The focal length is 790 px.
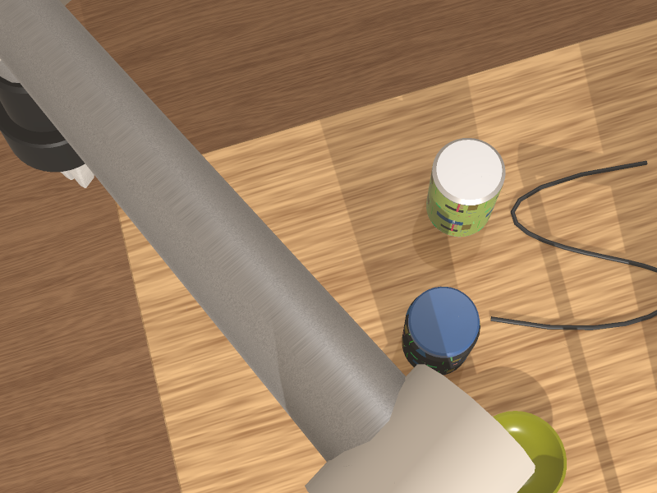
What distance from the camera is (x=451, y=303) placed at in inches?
29.48

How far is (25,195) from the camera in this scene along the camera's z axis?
1801 mm

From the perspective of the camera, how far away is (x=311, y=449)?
830 mm

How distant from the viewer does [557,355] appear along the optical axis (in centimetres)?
84.5

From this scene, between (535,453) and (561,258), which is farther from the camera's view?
(561,258)

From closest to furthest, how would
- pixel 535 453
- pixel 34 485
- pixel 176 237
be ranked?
1. pixel 176 237
2. pixel 535 453
3. pixel 34 485

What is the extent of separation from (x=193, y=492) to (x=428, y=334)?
304mm

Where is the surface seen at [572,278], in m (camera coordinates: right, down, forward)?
(0.270, 0.036, 0.869)

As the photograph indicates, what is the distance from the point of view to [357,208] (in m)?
0.909

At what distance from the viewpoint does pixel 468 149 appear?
0.804 meters

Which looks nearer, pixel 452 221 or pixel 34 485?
pixel 452 221

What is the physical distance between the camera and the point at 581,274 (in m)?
0.870

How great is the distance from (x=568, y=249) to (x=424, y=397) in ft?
2.027

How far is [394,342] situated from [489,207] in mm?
178

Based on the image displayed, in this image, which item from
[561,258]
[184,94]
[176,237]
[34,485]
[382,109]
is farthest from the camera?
[184,94]

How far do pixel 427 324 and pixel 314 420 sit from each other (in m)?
0.436

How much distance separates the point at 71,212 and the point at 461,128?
1.130m

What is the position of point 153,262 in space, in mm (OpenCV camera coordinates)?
(-200, 18, 903)

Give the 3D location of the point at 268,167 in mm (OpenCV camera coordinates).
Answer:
(-71, -94, 931)

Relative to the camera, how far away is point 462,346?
0.736 metres

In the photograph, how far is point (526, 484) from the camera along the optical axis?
31.62 inches

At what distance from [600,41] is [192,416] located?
0.652m

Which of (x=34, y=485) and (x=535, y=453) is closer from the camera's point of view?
(x=535, y=453)
